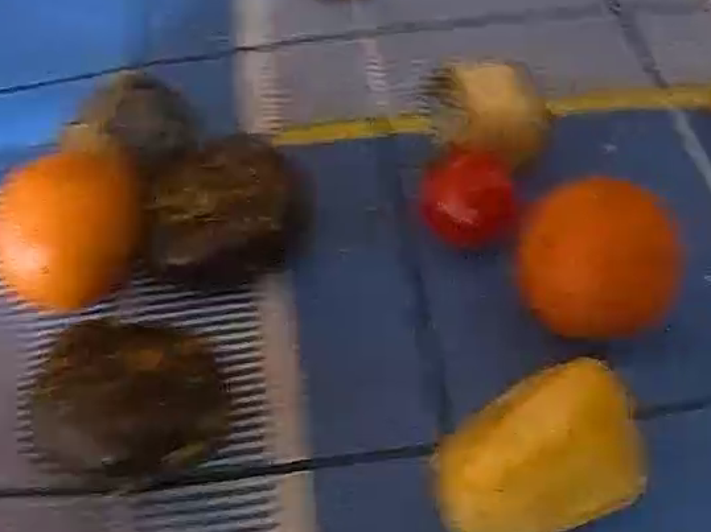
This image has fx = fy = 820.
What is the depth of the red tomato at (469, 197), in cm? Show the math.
Actual size: about 2.6 cm
Edges: (457, 248), (481, 151)
Apparent size = sqrt((481 - 457)^2 + (248 - 151)^2) = 100 px
Depth = focal length * actual size / apparent size = 820 * 2.6 / 100 = 21.3 cm
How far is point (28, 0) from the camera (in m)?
0.297
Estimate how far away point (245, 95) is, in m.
0.254
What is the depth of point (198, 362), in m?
0.172
